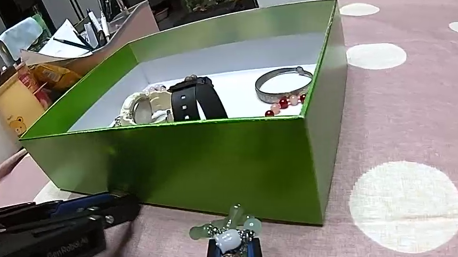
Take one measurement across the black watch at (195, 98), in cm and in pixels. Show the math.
True span ≈ 3.3 cm
Endpoints: (171, 103), (218, 95)
Span in pixels = √((218 - 171)² + (103 - 95)²) = 48 px
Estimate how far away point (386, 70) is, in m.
0.253
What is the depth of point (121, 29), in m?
0.488
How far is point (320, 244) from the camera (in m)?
0.152
